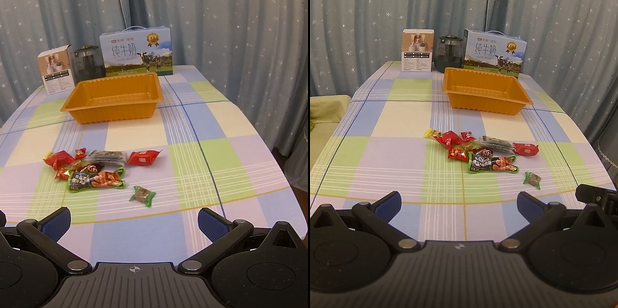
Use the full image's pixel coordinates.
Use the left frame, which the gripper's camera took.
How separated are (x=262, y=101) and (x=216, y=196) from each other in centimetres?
110.3

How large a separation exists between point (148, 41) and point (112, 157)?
53.3 centimetres

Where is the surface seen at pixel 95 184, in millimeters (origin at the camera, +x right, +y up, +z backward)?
(-110, -57, -348)

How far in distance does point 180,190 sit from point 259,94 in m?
1.115

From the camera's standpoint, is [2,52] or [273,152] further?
[273,152]

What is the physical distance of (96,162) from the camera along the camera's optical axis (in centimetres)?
39.2

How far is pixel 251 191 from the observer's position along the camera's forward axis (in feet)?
1.095

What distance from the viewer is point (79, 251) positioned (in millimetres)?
265

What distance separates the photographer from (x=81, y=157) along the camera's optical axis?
0.413 metres

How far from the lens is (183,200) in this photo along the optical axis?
1.092ft

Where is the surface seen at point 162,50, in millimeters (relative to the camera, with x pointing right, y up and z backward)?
(42, 412, -696)

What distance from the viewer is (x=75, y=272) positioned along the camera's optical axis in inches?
1.97

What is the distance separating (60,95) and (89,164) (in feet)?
1.561

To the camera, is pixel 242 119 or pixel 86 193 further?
pixel 242 119

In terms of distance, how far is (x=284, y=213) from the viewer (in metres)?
0.289

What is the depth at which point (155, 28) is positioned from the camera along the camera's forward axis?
25.60 inches

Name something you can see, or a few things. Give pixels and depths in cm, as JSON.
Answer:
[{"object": "milk carton box", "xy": [137, 52], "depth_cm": 69.3}, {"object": "dark jar", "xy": [89, 61], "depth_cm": 68.8}, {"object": "empty orange tray", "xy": [72, 113], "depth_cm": 49.2}, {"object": "small green-wrapped candy", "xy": [143, 195], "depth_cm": 32.8}, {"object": "small white box", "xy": [55, 71], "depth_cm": 67.6}, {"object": "green-edged sausage pack", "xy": [96, 181], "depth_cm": 34.8}]

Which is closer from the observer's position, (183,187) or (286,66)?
(183,187)
